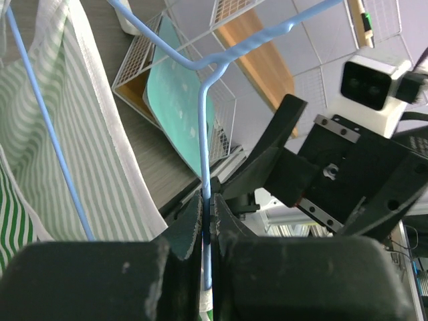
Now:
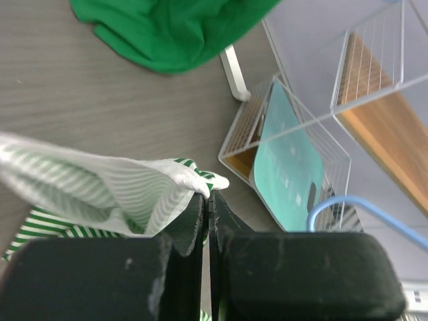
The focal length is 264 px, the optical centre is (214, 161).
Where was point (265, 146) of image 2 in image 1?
[157, 73]
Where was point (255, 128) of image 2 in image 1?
[146, 56]
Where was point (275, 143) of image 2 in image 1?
[166, 72]
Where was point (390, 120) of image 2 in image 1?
[259, 49]
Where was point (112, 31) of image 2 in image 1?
out of view
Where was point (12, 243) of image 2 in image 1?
out of view
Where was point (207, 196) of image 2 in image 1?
moved
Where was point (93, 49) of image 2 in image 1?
out of view
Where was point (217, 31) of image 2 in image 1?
out of view
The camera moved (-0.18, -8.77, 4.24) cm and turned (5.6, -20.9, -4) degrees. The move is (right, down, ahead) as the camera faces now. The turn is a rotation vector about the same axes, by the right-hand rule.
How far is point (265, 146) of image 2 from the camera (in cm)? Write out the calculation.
Same point in image 1: (157, 73)
Lens distortion: small
Corrected for the turn = (157, 73) rotated by (-5.6, 20.9, 4) degrees = (260, 101)
Disparity in y = 101 - 146 = -45 px
Pixels from centre = 101 - 161 = -60 px
Depth = (focal length * move down - pixels from centre * move ahead) / disparity = (264 * (-8.77) - (-60) * 4.24) / (-45) = (-2315.28 - (-254.4)) / (-45) = -2060.88 / (-45) = 45.8 cm
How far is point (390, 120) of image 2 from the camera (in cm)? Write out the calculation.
Same point in image 1: (259, 49)
Lens distortion: small
Corrected for the turn = (259, 49) rotated by (-5.6, 20.9, 4) degrees = (374, 72)
Disparity in y = 72 - 120 = -48 px
Pixels from centre = 72 - 161 = -89 px
Depth = (focal length * move down - pixels from centre * move ahead) / disparity = (264 * (-8.77) - (-89) * 4.24) / (-48) = (-2315.28 - (-377.36)) / (-48) = -1937.92 / (-48) = 40.4 cm
